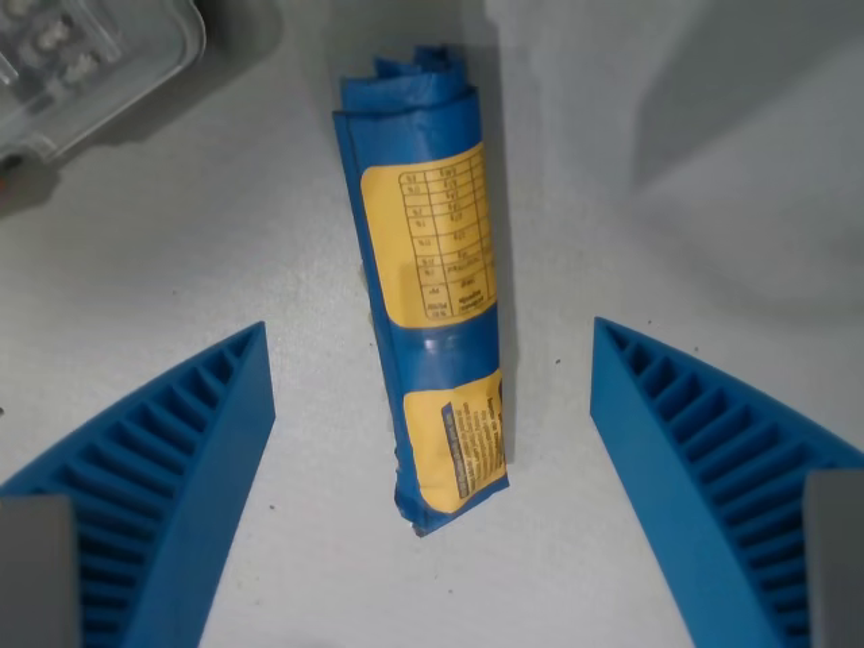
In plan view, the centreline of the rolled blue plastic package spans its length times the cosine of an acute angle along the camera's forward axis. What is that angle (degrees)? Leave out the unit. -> 5
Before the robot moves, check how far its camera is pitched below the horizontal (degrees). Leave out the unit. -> 64
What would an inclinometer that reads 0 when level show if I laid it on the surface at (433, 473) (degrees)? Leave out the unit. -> 7
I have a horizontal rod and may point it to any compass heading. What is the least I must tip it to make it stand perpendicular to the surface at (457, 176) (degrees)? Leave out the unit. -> 67
